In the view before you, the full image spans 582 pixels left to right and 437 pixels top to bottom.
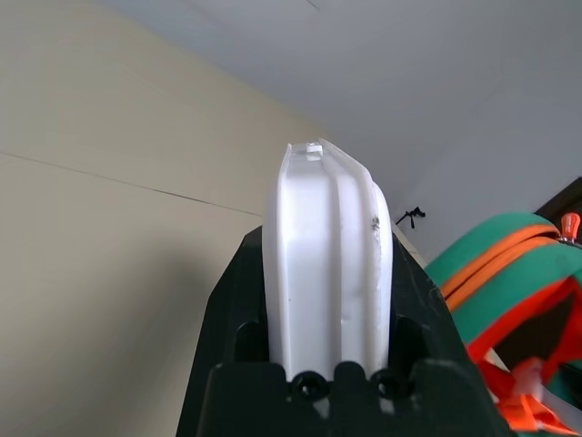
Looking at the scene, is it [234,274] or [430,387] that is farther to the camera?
[234,274]

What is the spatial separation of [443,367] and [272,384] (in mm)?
31

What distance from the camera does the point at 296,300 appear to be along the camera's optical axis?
0.247ft

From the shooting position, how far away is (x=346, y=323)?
0.074m

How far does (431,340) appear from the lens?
0.071 m

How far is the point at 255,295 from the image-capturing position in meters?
0.083

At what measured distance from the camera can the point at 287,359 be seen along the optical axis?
7.4cm

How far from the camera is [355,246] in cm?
7.6

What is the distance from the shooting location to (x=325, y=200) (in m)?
0.080

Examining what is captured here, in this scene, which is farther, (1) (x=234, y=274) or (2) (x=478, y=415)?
(1) (x=234, y=274)

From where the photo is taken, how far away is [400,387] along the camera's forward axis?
63 mm

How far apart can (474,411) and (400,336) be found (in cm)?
2.1

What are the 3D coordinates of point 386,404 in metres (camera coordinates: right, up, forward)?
(0.015, -0.030, 0.058)

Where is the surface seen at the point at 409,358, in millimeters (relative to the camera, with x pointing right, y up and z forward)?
(24, -29, 74)

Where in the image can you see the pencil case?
(500, 273)

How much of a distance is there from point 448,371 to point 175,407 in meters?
0.257
